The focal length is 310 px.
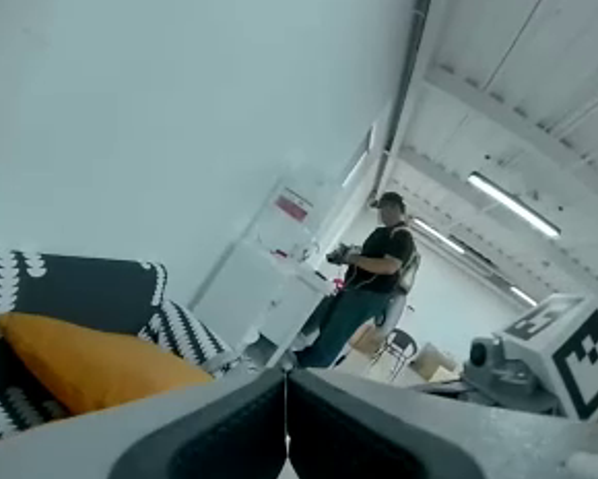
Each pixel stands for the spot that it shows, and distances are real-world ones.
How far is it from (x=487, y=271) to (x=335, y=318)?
3671 mm

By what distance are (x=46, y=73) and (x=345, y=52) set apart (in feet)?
4.304

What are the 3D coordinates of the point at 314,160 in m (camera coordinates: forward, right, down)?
(1.846, 0.096, -0.483)

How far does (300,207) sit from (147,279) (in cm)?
77.8

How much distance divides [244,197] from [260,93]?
0.477 metres

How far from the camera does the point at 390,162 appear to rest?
4.480 m

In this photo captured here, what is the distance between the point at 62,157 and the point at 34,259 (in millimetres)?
221

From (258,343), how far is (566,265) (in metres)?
4.317

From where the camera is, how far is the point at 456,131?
3099 millimetres

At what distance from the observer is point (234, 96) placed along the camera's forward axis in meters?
0.864

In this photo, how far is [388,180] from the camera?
5067 millimetres

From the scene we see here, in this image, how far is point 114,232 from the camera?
2.444 feet

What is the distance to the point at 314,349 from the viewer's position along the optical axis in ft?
9.096

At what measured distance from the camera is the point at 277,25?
2.705ft

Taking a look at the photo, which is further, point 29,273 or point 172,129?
point 172,129

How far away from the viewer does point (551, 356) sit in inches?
5.58

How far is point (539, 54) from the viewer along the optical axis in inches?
63.63

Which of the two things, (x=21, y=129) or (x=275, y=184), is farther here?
(x=275, y=184)

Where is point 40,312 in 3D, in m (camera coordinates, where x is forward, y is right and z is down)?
(0.534, -0.543, 0.164)

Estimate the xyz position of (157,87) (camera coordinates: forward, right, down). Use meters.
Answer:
(0.608, -0.315, -0.337)

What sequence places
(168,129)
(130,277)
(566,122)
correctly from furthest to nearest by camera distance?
(566,122), (130,277), (168,129)

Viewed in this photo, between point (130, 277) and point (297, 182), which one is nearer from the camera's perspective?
point (130, 277)

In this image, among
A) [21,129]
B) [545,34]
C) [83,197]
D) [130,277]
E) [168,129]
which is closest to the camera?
[21,129]
